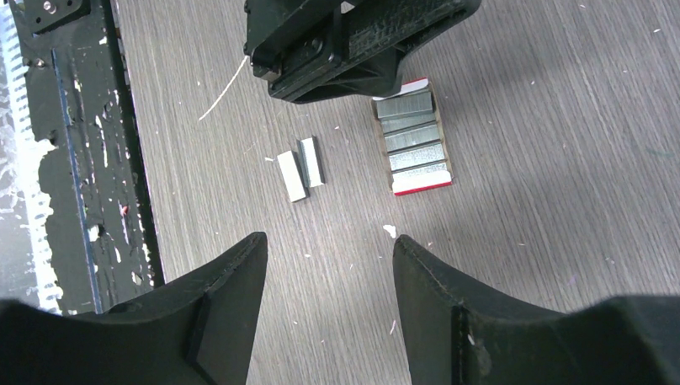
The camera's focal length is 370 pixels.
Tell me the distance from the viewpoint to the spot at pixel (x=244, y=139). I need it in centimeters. 28.5cm, roughly.
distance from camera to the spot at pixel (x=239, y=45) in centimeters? 29.3cm or so.
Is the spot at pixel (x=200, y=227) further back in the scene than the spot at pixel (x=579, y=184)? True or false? true
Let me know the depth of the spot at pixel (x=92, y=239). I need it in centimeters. 31.7cm or so.
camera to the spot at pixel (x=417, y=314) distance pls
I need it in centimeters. About 10.5cm from the camera.
